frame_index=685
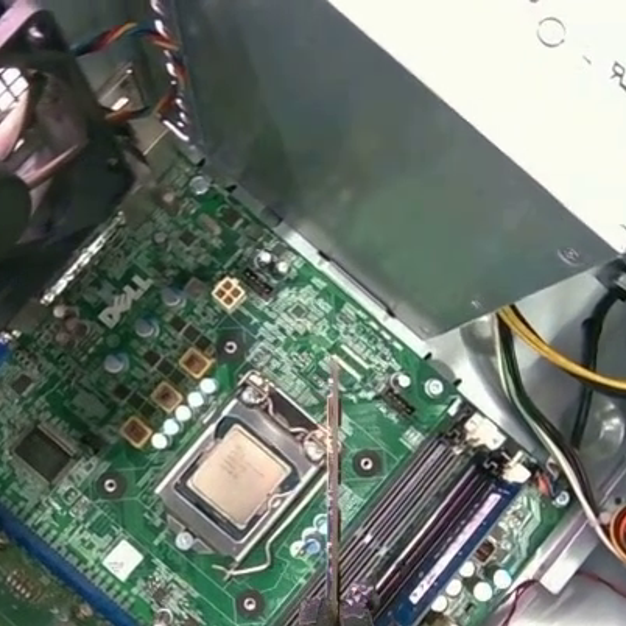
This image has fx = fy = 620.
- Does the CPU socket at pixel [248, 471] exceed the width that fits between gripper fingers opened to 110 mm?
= no
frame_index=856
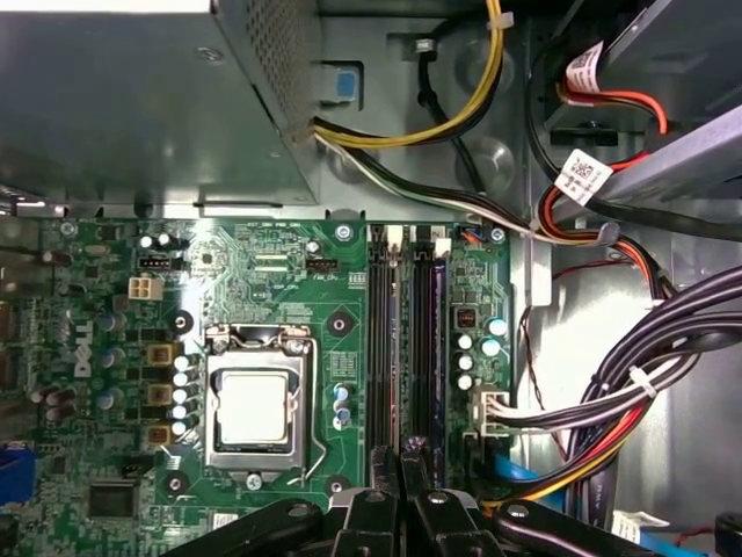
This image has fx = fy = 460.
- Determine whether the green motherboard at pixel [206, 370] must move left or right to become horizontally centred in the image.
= right
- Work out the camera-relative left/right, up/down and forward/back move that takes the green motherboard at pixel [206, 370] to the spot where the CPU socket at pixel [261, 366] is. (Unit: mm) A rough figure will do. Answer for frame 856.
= right: 25; up: 2; back: 0
